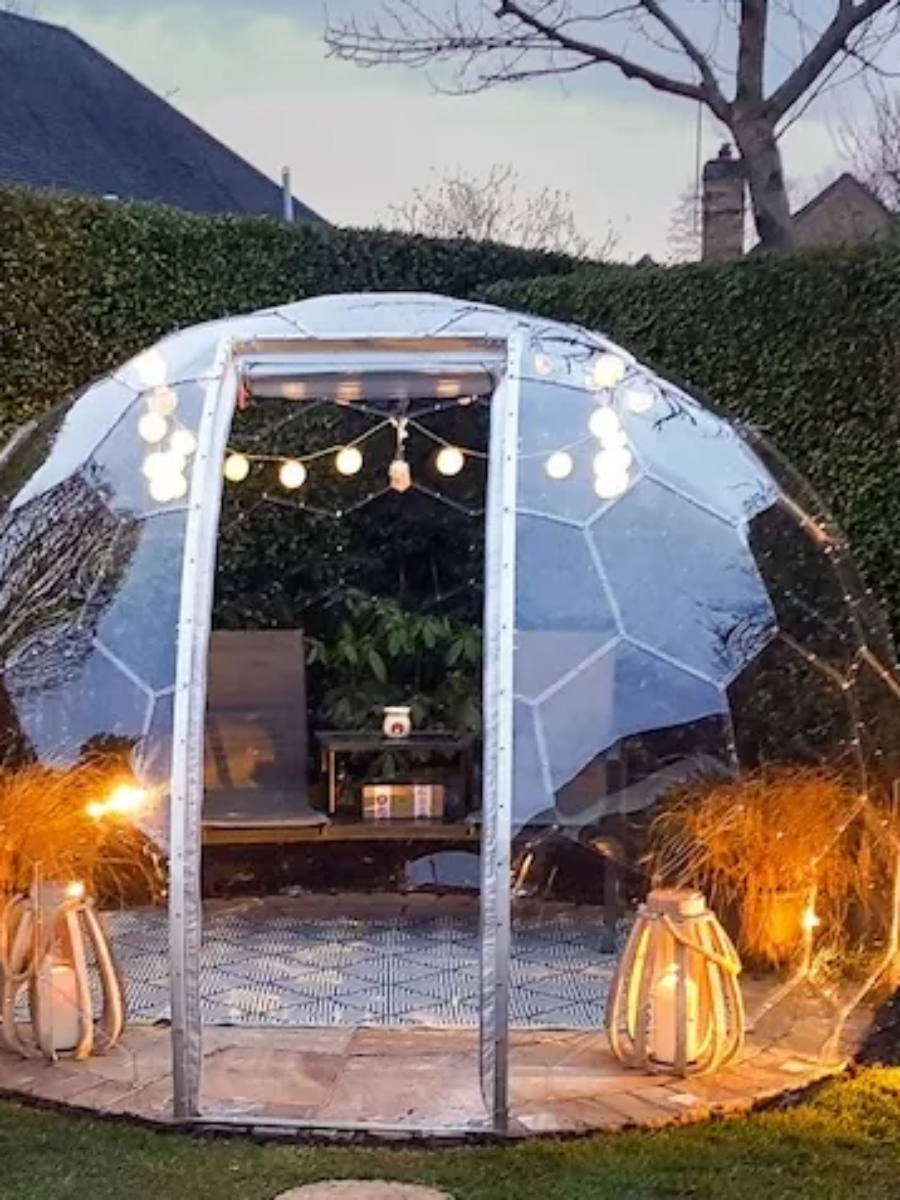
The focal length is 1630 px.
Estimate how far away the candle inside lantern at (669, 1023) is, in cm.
560.2
